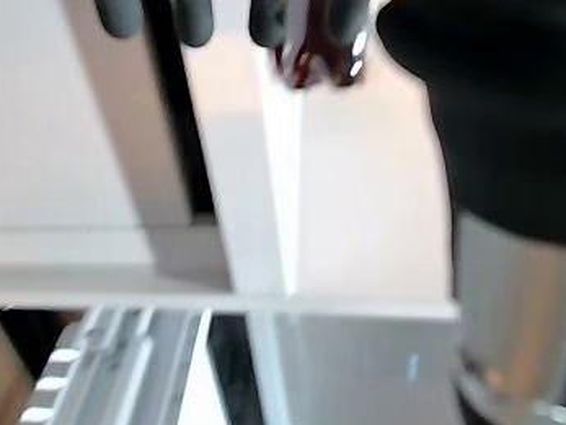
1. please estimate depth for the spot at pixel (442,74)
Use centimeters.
The spot at pixel (442,74) sits 6.1 cm from the camera.
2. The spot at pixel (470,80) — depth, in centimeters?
The depth of the spot at pixel (470,80) is 5.9 cm.
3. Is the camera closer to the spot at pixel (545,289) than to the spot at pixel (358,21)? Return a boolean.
true
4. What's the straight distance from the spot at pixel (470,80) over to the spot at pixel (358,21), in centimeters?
Measured in 3D, the distance from the spot at pixel (470,80) to the spot at pixel (358,21) is 12.1 cm.
